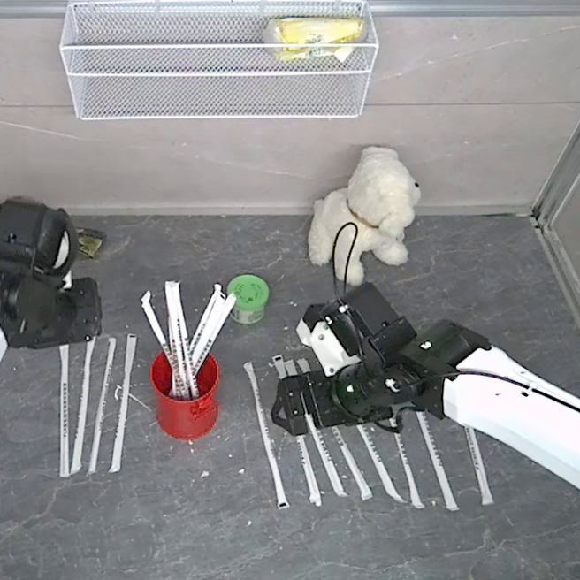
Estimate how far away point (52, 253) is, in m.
0.629
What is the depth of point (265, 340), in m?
1.063
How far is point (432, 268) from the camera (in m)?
1.149
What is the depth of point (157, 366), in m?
0.899
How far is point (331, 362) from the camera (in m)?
0.757
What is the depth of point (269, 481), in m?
0.898
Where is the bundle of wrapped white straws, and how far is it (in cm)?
(184, 350), 89.6 cm
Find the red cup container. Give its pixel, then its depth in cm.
(188, 419), 88.7 cm
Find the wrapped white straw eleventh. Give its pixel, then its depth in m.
(91, 343), 1.039 m
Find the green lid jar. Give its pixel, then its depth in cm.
(251, 293), 105.0 cm
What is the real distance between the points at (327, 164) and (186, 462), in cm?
59.4
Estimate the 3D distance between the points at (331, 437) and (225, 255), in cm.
38.7
